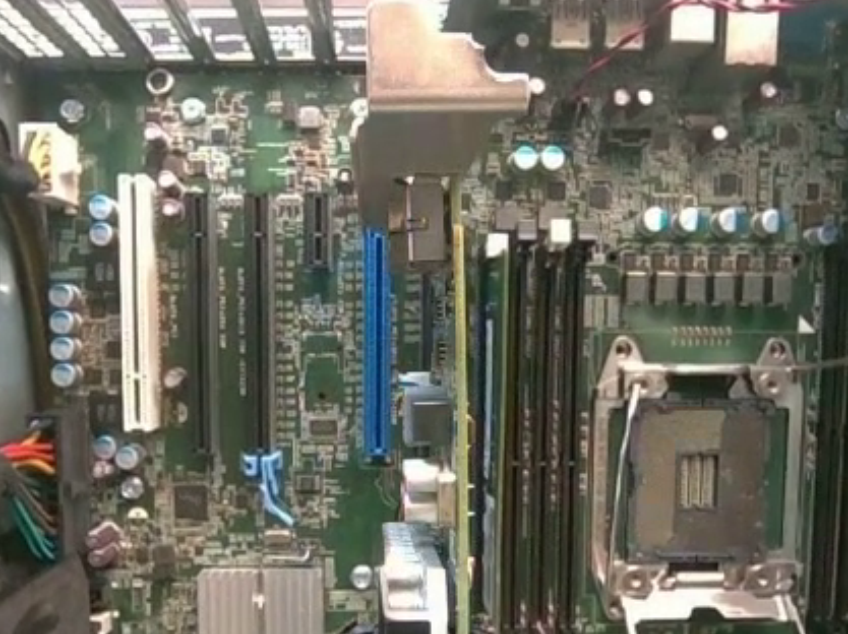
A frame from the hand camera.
- width (the processor socket): 78 millimetres
- farther of the motherboard and the graphics card: the motherboard
